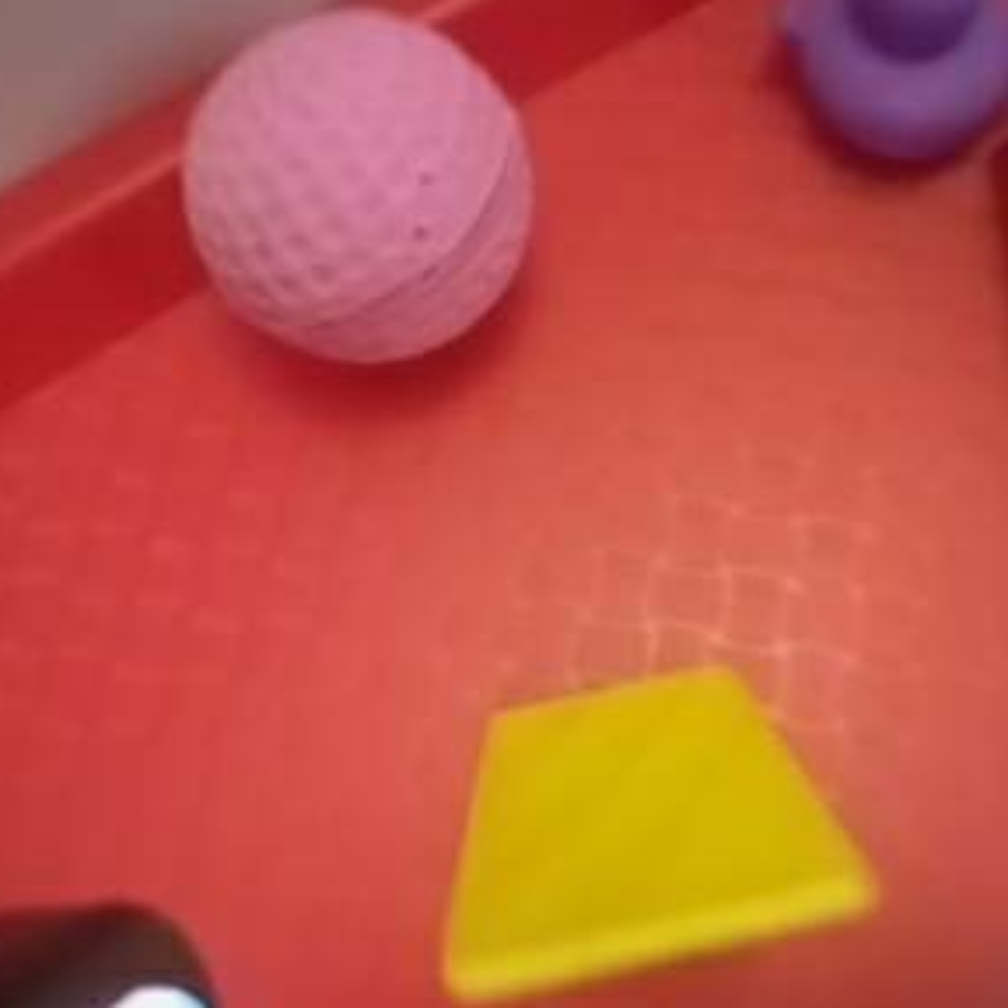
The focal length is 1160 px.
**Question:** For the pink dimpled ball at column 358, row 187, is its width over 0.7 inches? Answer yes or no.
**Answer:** Yes.

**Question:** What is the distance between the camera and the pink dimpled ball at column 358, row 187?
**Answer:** 11.5 centimeters.

